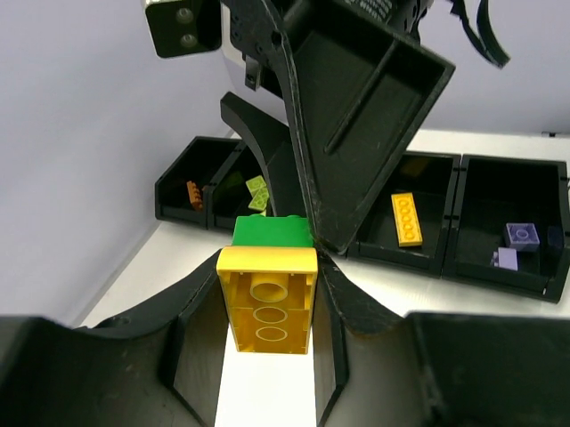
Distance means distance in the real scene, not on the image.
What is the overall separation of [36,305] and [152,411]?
1.847 ft

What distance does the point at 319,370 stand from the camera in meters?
0.105

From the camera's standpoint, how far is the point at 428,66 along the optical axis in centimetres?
12.9

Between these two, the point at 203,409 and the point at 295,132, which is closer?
the point at 203,409

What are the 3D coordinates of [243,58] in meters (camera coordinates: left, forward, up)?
(0.022, 0.200, 0.093)

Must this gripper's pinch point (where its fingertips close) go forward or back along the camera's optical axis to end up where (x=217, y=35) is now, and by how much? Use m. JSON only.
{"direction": "forward", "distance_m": 0.064}

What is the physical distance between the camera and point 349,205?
125 mm

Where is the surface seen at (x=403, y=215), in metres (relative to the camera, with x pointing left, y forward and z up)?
(-0.181, 0.514, 0.005)

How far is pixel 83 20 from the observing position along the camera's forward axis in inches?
19.92

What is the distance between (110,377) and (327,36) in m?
0.139

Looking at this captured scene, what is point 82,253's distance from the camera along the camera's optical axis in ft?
1.840

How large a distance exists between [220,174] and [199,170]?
0.132 m

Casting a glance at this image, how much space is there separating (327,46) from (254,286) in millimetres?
98

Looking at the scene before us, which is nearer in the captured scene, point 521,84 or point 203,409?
point 203,409

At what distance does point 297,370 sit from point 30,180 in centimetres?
44.0

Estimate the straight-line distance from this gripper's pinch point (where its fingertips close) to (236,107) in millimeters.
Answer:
104

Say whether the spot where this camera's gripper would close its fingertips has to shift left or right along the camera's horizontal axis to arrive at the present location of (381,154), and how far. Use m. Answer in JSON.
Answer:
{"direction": "right", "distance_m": 0.043}

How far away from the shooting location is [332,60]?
5.43 inches

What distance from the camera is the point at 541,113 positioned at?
59.6 cm

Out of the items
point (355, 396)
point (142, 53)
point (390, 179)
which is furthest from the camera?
point (142, 53)

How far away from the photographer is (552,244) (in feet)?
1.300

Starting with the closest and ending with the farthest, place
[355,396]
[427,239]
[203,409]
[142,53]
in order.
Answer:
[355,396]
[203,409]
[427,239]
[142,53]

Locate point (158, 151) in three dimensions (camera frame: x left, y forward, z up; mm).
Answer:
(237, 668, 130)

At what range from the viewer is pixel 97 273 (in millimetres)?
591

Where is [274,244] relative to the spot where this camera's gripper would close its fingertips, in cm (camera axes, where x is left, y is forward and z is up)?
(-0.3, -2.4, 0.8)

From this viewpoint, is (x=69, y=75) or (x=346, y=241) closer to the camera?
(x=346, y=241)

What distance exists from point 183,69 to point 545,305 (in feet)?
2.310
